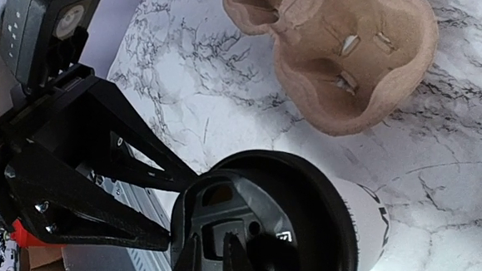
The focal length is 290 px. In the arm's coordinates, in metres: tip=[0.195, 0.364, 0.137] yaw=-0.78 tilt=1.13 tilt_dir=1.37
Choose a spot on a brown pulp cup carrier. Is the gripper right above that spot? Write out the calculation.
Brown pulp cup carrier: at (355, 33)
Where the gripper would land: (350, 225)
Error right in the image ≈ 0.033 m
Error up in the image ≈ 0.137 m
Image right, in the arm's axes = (cos(yaw), sin(yaw)) = (cos(-0.78), sin(-0.78)) = (0.711, -0.703)
Image up, in the arm's axes = (-sin(yaw), cos(yaw)) = (0.703, 0.711)
Move = error right × image right + error up × image up = 0.033 × (0.711, -0.703) + 0.137 × (0.703, 0.711) = (0.120, 0.074) m
Goal = tip + move = (0.195, 0.364) + (0.120, 0.074) = (0.315, 0.438) m
Length of the move = √(0.120² + 0.074²) = 0.141 m
Lined up (within 0.02 m)? 0.141 ≥ 0.02, so no
